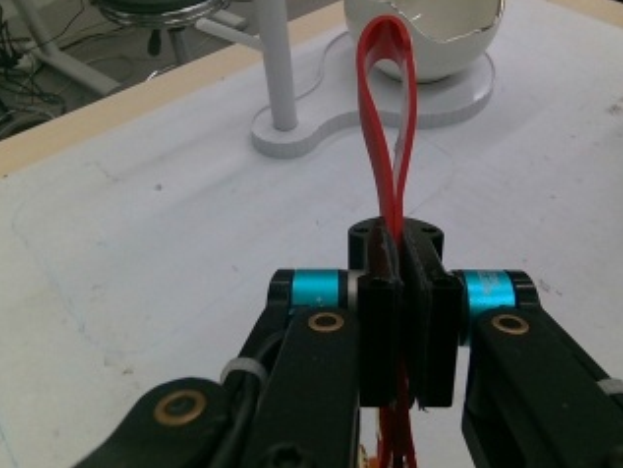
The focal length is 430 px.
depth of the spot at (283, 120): 34 cm.
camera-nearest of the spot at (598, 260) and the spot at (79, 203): The spot at (598, 260).
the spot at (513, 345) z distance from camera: 6 cm.
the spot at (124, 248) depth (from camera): 30 cm.
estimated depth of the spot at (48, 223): 32 cm.
